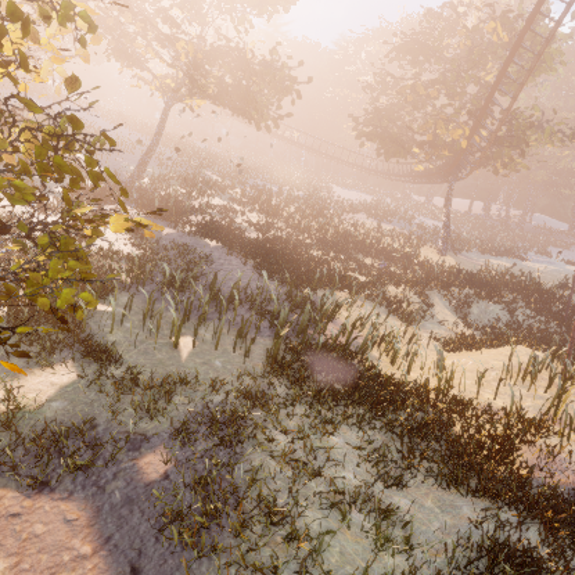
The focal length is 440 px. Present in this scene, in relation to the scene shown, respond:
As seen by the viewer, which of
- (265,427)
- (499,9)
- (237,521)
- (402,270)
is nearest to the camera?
(237,521)

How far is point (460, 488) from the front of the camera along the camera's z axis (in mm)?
8633

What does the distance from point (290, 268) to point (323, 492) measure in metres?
13.4

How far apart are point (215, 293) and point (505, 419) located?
865 centimetres

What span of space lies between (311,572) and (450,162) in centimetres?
3377

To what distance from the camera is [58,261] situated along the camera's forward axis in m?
3.97

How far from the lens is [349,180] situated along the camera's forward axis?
7267 centimetres

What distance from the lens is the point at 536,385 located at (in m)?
13.6

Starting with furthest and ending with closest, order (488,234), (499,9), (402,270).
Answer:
(499,9) > (488,234) > (402,270)

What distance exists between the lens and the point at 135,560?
5.40 metres

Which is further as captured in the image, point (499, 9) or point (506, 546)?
point (499, 9)

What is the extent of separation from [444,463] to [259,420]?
382 centimetres

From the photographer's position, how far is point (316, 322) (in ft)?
45.6

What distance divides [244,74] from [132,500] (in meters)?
19.4

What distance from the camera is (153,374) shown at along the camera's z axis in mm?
9315

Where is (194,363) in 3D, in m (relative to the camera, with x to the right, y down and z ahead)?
(-2.03, 1.66, 10.08)

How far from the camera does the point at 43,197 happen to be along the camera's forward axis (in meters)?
5.48

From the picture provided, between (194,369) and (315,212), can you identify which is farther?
(315,212)

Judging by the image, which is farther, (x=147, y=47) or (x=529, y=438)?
(x=147, y=47)

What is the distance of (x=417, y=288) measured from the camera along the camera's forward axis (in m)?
22.9

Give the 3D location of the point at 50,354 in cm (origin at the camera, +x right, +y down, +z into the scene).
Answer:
(-464, 128, 906)

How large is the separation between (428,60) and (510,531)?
30336 millimetres

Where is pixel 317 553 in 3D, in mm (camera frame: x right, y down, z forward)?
(400, 3318, 5788)
